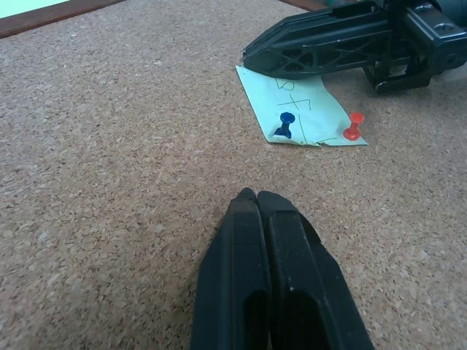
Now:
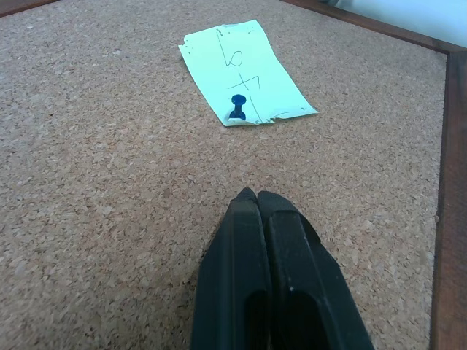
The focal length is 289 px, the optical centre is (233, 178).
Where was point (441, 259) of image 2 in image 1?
out of view
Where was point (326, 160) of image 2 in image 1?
[374, 183]
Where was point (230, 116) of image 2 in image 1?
[275, 132]
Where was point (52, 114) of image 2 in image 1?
[98, 124]
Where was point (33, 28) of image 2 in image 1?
[77, 36]
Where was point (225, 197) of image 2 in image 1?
hidden
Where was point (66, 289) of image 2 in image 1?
[122, 311]
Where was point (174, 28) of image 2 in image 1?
[213, 39]
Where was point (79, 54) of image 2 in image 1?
[121, 63]
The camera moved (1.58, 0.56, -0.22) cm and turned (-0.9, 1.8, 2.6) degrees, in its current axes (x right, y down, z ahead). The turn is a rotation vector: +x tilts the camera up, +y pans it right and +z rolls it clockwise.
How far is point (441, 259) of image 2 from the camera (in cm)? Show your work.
Same point in image 1: out of view, so can't triangulate
Estimated depth ~ 10.1 cm
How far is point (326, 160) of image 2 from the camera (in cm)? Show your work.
Same point in image 1: (374, 183)
Lens distortion: small
Corrected for the turn = (374, 183) rotated by (0.9, -1.8, -2.6) degrees = (363, 172)
Shift in x = 363 - 326 = 37 px
Pixels from centre = 363 - 233 = 130 px
Depth = (focal length * move right - pixels from centre * move ahead) / shift = (289 * 1.58 - 130 * (-0.22)) / 37 = (456.62 - (-28.6)) / 37 = 485.22 / 37 = 13.1 cm
